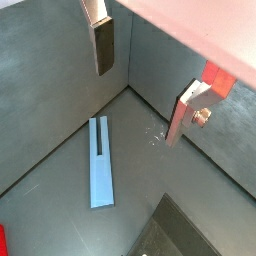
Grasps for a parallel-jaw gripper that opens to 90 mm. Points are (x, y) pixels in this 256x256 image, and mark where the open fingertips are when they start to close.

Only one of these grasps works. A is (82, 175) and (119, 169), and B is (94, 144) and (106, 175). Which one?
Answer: A

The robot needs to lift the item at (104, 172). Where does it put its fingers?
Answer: [[85, 161], [115, 156]]

